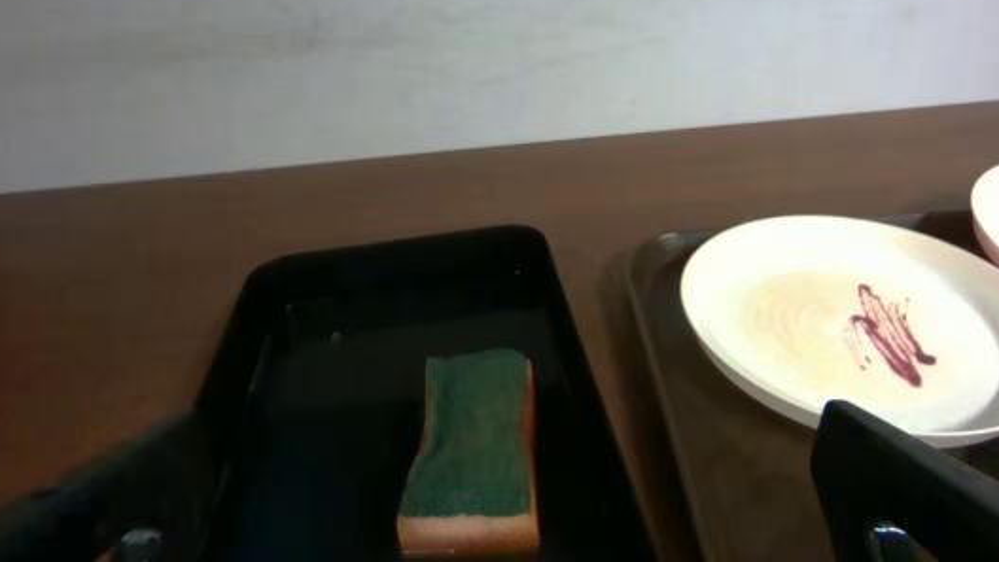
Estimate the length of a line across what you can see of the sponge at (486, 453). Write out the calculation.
Real span ≈ 5.1 cm
Edges: (419, 453), (534, 453)
Span in the image = 534 - 419 = 115 px
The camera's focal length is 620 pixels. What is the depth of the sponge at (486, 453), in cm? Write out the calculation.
Depth = focal length × real span / span in the image = 620 × 5.1 / 115 = 27.5 cm
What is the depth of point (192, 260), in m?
0.48
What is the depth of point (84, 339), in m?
0.41
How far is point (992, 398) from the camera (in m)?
0.29
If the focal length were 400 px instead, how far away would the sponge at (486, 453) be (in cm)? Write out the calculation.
Depth = focal length × real span / span in the image = 400 × 5.1 / 115 = 17.7 cm
